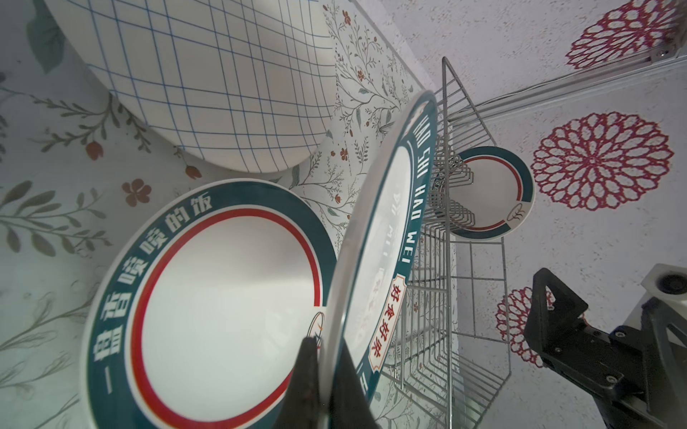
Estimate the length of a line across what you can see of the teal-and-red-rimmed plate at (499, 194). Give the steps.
Real span ≈ 16.9 cm
Opposite edges: (489, 146), (494, 238)
Span in pixels = √((494 − 489)² + (238 − 146)²) = 92 px
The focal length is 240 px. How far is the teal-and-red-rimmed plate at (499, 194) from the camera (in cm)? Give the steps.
Depth = focal length × real span ÷ span in pixels = 240 × 16.9 ÷ 92 = 44.1 cm
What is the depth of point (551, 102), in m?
0.589
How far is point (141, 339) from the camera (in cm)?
14.7
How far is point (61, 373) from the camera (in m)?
0.132
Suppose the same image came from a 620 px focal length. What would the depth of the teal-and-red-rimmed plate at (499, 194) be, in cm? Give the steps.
Depth = focal length × real span ÷ span in pixels = 620 × 16.9 ÷ 92 = 113.9 cm
